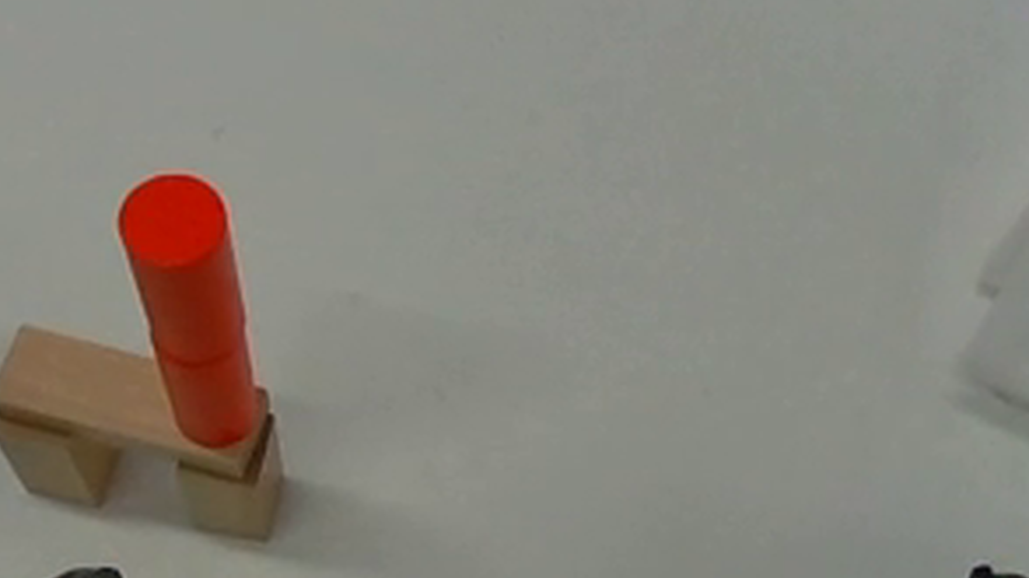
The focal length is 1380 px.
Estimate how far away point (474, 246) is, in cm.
49.9
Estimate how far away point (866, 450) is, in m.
0.48
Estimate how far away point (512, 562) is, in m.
0.45
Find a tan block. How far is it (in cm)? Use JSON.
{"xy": [61, 464], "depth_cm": 41.3}
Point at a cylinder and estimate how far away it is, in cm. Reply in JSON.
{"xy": [176, 236], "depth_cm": 30.5}
